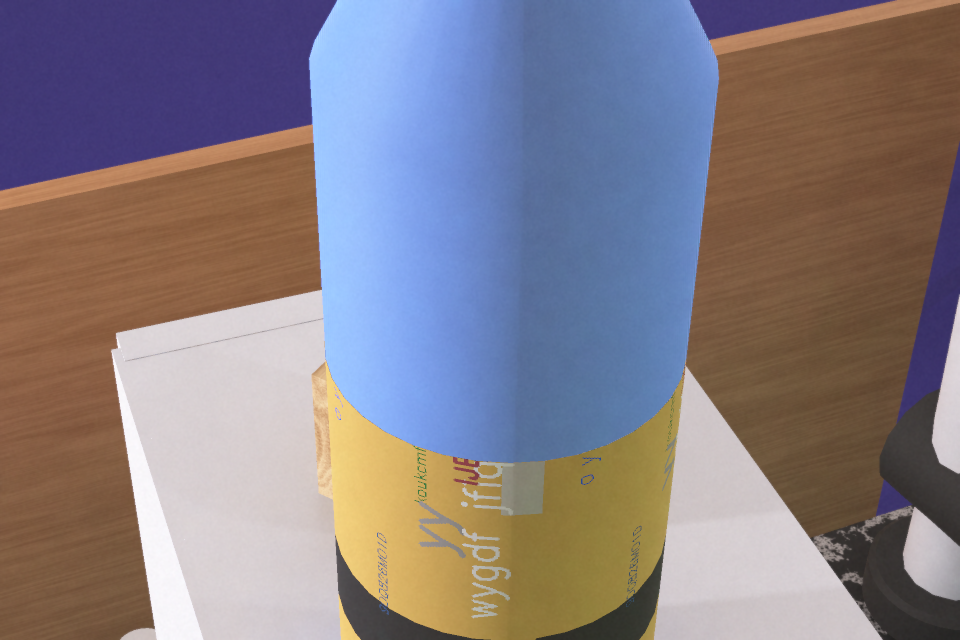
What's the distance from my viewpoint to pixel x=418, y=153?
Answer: 33.5 centimetres
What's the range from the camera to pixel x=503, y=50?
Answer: 32.8 centimetres
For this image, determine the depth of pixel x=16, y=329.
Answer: 104.6 centimetres
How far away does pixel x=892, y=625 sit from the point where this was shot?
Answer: 108.9 centimetres
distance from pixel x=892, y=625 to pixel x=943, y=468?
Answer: 12.5 centimetres
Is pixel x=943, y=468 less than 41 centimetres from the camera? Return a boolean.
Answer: False
